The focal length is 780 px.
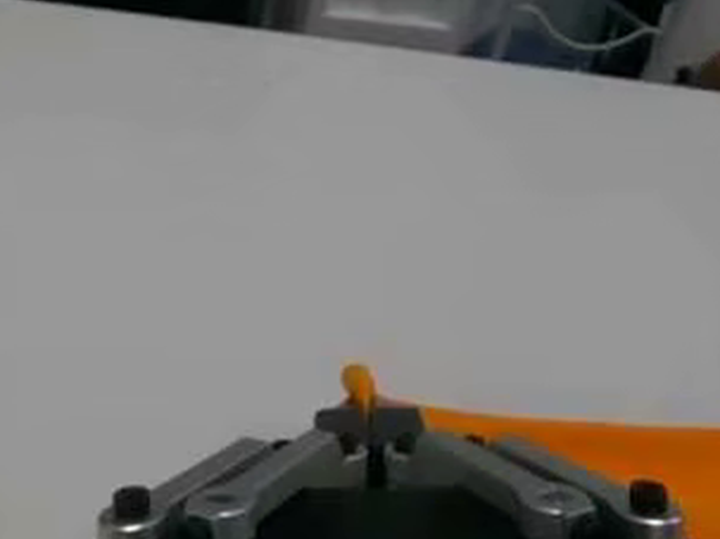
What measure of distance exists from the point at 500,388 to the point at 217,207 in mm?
133

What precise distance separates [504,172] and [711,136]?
168 millimetres

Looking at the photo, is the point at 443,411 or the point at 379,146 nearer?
the point at 443,411

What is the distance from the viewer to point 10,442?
0.722 ft

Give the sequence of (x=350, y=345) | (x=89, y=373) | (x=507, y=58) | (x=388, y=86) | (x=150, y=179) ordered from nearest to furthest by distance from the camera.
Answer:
(x=89, y=373)
(x=350, y=345)
(x=150, y=179)
(x=388, y=86)
(x=507, y=58)

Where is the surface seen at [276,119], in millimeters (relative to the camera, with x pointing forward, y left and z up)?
(377, 41, 73)

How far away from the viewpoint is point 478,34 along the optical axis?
5.384 feet

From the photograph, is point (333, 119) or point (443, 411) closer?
point (443, 411)

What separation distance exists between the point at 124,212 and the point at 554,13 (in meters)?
1.737

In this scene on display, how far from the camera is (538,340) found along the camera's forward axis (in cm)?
30.2

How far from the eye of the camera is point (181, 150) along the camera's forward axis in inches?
13.45

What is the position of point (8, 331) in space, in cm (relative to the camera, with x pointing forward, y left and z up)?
(24.9, 11.4, -2.0)

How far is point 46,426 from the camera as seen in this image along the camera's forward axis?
227mm

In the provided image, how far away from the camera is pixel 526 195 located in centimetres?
37.7

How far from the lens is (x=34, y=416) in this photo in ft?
0.749

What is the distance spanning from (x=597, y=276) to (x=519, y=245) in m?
0.036

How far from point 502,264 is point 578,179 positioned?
0.095 m

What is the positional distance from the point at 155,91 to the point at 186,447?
20.4 cm

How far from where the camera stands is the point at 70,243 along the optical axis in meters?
0.284

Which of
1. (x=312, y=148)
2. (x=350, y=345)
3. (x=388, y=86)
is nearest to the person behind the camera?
(x=350, y=345)

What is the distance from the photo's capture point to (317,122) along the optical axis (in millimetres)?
385

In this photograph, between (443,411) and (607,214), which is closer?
(443,411)

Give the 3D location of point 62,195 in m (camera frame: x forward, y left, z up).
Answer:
(0.302, 0.117, 0.029)
